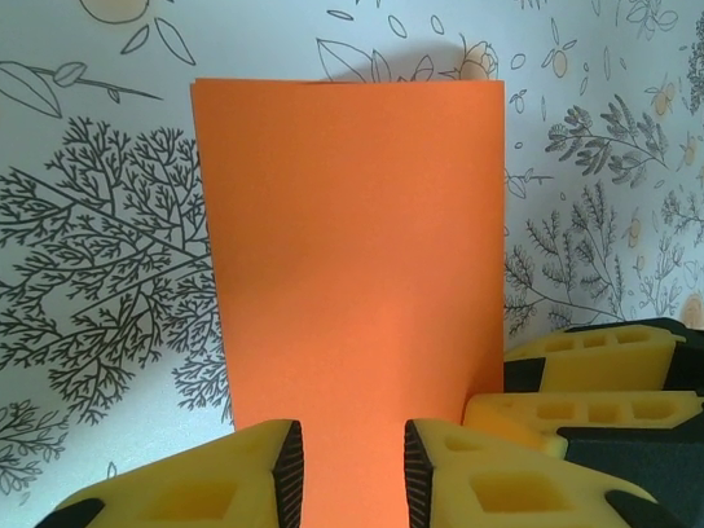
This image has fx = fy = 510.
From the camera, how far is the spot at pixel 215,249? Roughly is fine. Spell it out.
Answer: Eleven centimetres
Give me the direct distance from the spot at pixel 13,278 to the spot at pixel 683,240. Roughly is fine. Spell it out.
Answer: Thirty-one centimetres
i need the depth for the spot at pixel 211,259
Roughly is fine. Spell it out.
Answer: Eleven centimetres
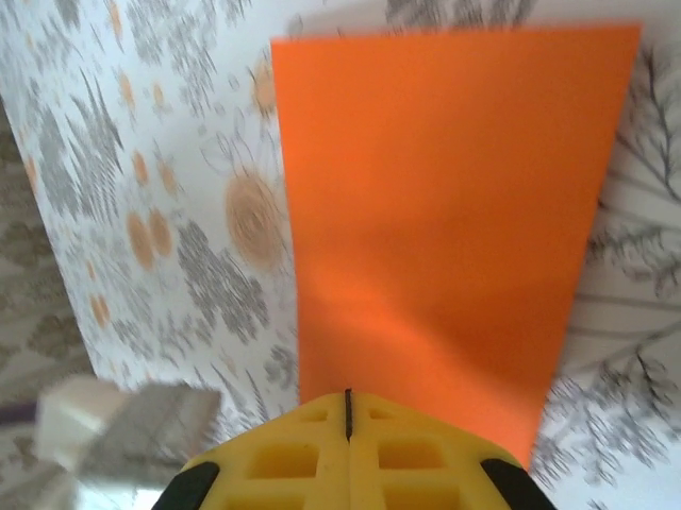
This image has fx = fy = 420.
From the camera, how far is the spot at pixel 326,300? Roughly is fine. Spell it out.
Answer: Fourteen centimetres
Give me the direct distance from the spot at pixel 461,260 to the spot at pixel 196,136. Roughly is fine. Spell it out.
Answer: Fourteen centimetres
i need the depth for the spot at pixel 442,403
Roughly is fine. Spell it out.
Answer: Eleven centimetres
